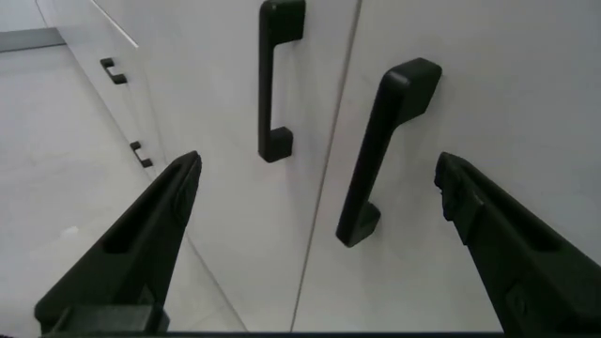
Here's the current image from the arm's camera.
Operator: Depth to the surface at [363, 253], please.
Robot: ~197 mm
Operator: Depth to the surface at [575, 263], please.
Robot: ~69 mm
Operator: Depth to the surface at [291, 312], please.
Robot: ~339 mm
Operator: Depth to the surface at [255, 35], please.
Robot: ~194 mm
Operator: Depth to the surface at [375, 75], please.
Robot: ~141 mm
